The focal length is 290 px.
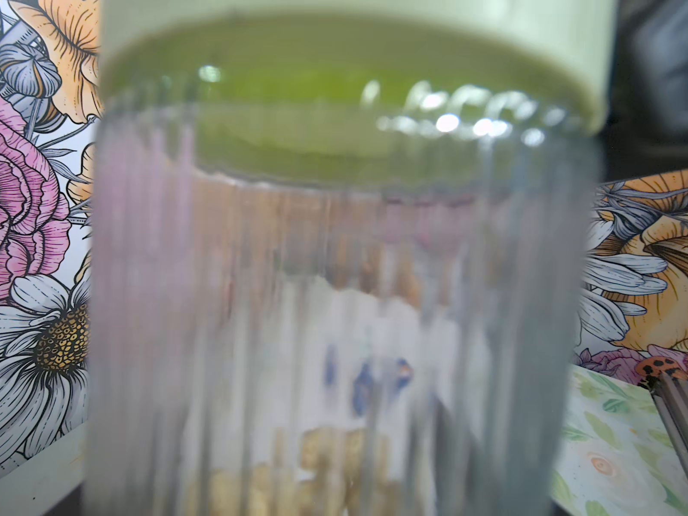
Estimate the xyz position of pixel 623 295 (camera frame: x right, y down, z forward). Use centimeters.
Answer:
(49.5, 6.2, 58.9)

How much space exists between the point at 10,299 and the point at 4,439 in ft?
0.564

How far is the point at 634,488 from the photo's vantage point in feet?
1.346

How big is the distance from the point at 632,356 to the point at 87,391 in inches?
36.97

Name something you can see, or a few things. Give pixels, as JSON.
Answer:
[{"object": "jar", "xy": [330, 312]}]

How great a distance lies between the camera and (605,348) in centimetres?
62.8

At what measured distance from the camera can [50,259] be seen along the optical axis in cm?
32.5

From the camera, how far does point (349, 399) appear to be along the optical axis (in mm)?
207

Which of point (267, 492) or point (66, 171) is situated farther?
point (66, 171)

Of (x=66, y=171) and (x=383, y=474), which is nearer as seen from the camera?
(x=383, y=474)

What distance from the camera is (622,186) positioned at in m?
0.545

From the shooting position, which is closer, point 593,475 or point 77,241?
point 77,241

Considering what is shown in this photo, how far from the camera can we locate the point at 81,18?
30.6 centimetres

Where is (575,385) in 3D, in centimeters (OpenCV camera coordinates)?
(39.1, 20.5, 55.6)

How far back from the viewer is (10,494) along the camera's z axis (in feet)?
0.987

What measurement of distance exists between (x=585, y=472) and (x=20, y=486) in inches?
27.66

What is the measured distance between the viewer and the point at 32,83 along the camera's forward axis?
28.0 centimetres

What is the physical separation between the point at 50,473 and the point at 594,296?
2.951 ft
